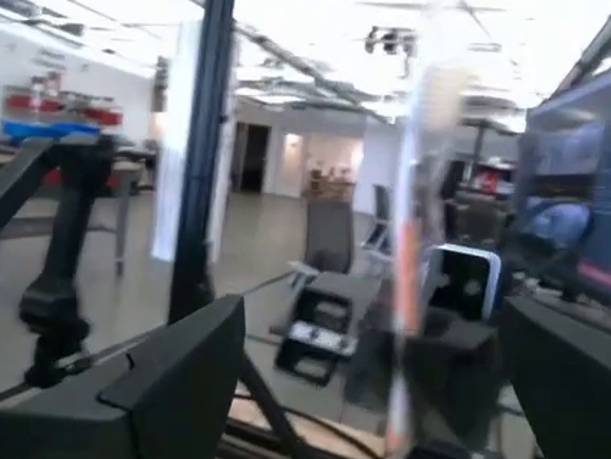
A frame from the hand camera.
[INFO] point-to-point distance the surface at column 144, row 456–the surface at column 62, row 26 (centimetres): 588
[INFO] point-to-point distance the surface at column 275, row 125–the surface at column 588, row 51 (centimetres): 314
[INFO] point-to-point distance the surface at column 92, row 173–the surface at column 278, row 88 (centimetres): 471
